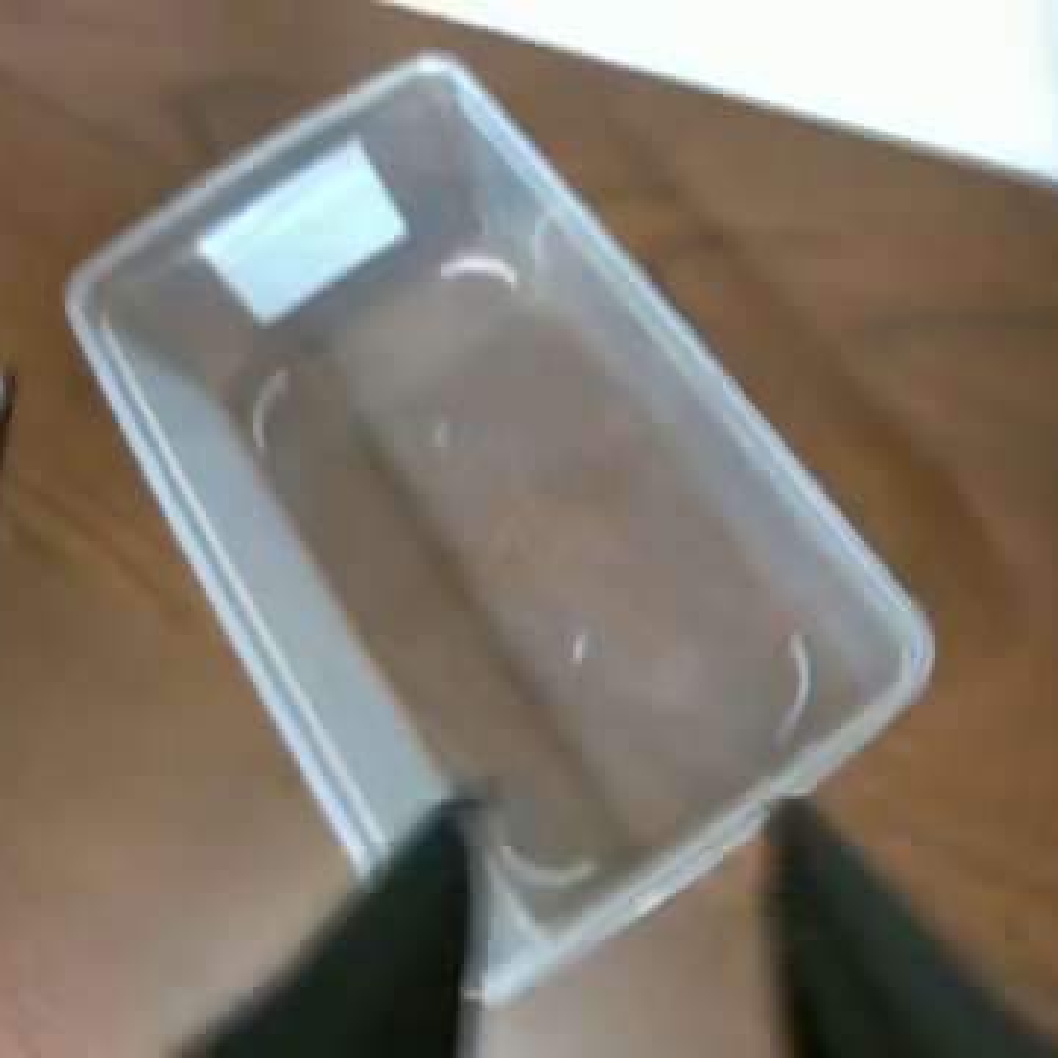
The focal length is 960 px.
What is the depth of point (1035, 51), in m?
0.384
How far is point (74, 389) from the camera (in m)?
0.475
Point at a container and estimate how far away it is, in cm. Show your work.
Location: (565, 615)
Endpoints: (193, 188), (727, 848)
Span in pixels = √((727 − 193)² + (848 − 188)²) = 849 px
True span ≈ 32.7 cm
Depth = focal length × true span ÷ span in pixels = 960 × 32.7 ÷ 849 = 37.0 cm
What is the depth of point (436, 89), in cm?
38.2
